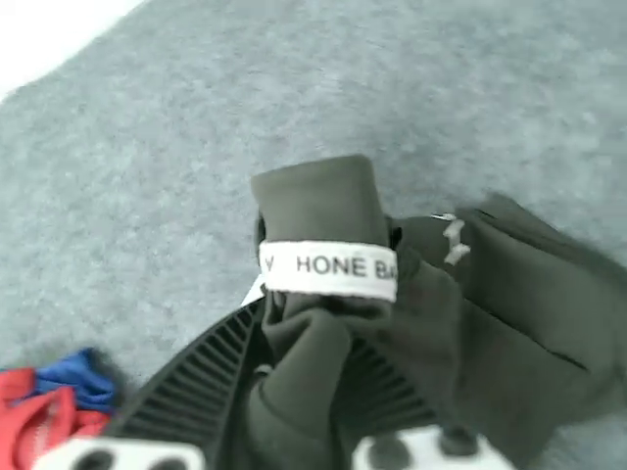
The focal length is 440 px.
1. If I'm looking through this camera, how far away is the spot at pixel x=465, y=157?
I'd estimate 22.1 cm.
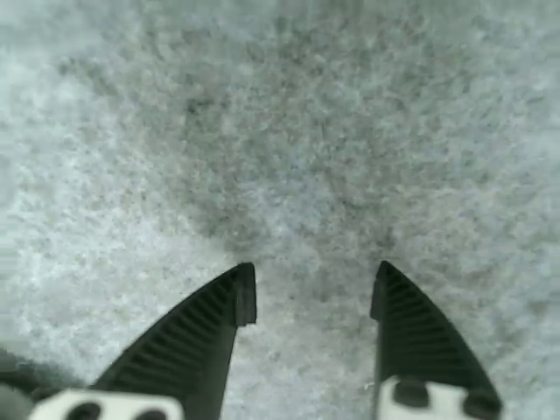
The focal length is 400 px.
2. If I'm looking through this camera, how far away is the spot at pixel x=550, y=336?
I'd estimate 17.5 cm.
